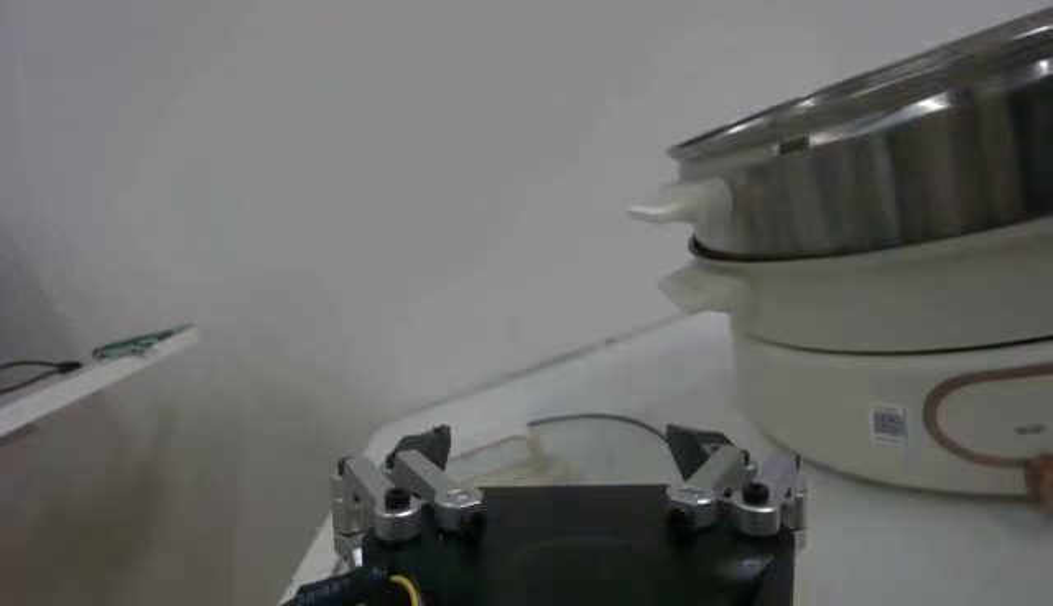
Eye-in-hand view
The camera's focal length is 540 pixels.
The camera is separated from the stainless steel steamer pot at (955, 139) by 222mm.
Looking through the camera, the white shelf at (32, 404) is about 411mm away.
